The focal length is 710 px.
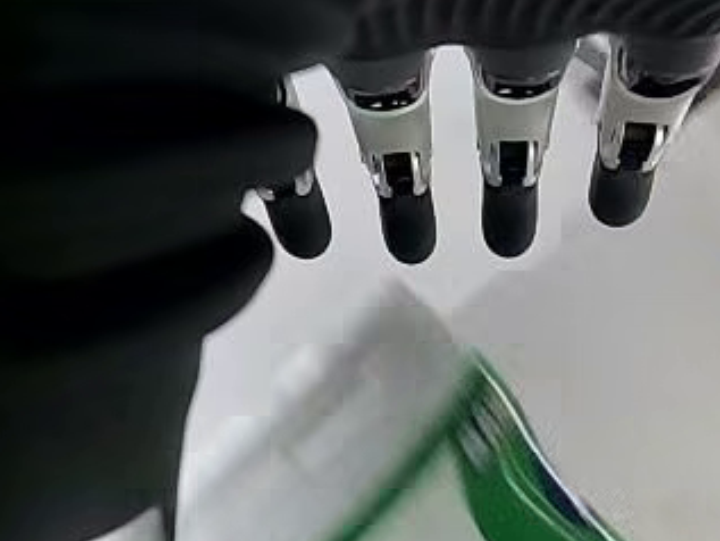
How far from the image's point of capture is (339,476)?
78mm

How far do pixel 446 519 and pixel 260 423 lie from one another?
0.185ft

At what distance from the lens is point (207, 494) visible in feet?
0.418

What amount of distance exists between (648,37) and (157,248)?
0.072 metres

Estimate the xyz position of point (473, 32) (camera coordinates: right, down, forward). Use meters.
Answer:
(0.014, -0.029, 0.092)

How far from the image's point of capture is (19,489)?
0.056 m

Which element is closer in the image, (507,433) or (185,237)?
(185,237)

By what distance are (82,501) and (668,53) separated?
3.61 inches

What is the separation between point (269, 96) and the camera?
66 mm

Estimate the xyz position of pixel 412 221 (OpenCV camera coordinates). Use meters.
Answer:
(0.011, -0.010, 0.156)

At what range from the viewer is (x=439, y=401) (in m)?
0.085

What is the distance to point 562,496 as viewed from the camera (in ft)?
0.257

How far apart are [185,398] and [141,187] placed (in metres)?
0.023

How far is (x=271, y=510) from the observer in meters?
0.094

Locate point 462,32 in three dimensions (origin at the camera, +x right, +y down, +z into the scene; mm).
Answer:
(13, -29, 92)

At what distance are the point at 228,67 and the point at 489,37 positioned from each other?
4.5cm

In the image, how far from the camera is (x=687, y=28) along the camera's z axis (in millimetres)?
93

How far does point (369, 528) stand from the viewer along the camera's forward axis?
76mm
